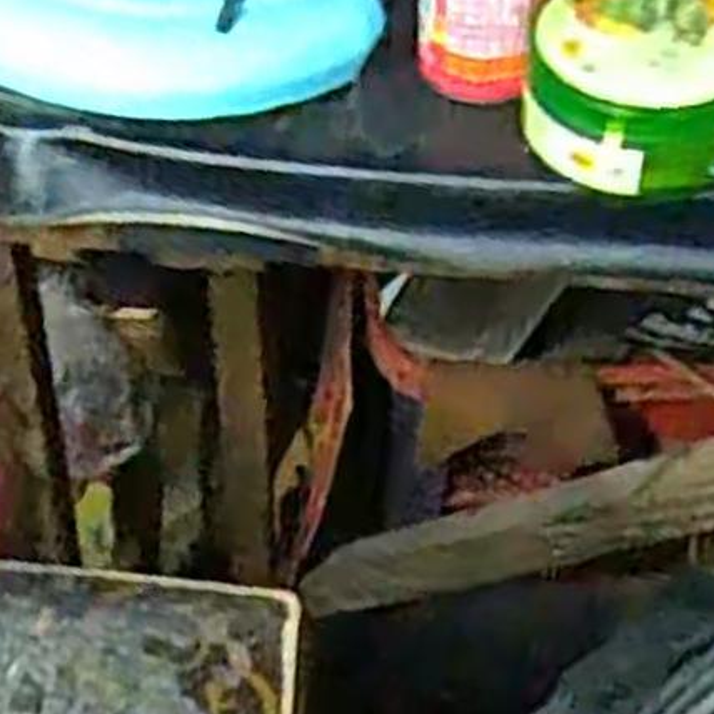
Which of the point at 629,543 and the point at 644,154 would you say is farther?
the point at 629,543

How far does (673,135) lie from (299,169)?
0.169 m

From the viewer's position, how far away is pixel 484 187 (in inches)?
24.29

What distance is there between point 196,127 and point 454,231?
13.2 centimetres

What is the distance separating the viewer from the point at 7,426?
80.7 cm

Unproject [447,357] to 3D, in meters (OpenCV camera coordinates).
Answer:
(0.065, -0.001, 0.982)

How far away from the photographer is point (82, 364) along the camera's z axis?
1054 mm

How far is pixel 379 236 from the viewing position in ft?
2.058

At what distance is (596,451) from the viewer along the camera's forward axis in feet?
3.306

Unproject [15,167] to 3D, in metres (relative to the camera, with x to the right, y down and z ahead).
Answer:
(-0.169, -0.093, 0.633)

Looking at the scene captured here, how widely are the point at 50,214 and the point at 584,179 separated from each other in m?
0.255

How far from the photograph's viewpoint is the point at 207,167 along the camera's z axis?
2.056 feet

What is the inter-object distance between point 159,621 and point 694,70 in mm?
346

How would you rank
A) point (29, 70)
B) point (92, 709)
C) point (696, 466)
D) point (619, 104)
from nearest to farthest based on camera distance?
point (92, 709) < point (619, 104) < point (29, 70) < point (696, 466)

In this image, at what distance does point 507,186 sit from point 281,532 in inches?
22.40

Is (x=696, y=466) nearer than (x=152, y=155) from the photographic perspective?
No

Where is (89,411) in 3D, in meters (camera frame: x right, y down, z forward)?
(-0.211, 0.043, 1.030)

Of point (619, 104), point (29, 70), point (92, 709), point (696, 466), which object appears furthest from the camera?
point (696, 466)

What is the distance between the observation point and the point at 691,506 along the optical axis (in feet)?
2.927

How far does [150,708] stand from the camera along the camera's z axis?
0.344 m

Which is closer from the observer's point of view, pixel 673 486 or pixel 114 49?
pixel 114 49

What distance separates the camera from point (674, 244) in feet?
2.000

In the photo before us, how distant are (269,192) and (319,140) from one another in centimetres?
3.4
